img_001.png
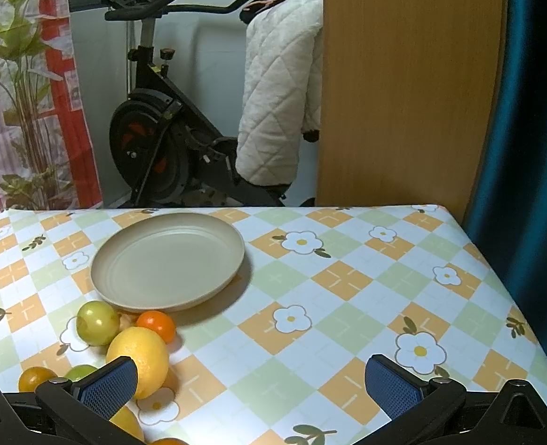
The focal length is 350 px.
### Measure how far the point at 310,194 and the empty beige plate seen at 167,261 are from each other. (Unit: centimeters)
104.5 cm.

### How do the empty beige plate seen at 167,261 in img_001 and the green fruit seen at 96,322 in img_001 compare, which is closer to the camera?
The green fruit.

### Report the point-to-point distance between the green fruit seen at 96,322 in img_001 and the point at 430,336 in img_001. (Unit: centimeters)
34.5 cm.

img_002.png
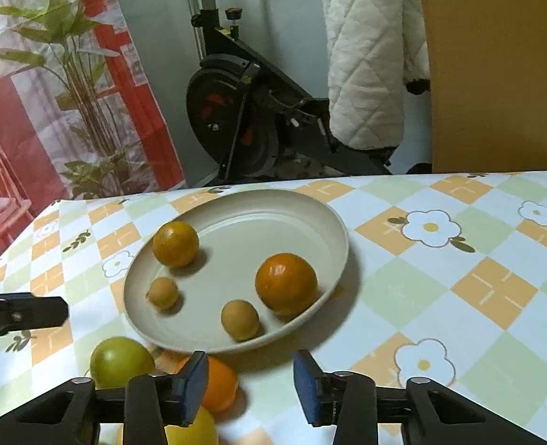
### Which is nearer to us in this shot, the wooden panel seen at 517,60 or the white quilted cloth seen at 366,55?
The wooden panel.

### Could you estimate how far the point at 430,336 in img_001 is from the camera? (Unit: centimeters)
33.2 cm.

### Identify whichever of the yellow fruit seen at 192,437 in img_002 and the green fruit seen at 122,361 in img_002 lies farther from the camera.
The green fruit.

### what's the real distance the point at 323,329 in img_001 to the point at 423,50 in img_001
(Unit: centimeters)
47.0 cm.

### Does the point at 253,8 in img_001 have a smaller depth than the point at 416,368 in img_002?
No.

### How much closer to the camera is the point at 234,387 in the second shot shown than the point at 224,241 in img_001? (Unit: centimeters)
26.3 cm.

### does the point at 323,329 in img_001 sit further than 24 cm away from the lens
Yes.

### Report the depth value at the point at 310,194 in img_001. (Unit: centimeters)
142.7 cm.

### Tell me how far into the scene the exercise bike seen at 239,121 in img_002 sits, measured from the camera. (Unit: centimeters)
121.0 cm.

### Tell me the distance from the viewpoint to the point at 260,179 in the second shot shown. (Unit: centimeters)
141.4 cm.

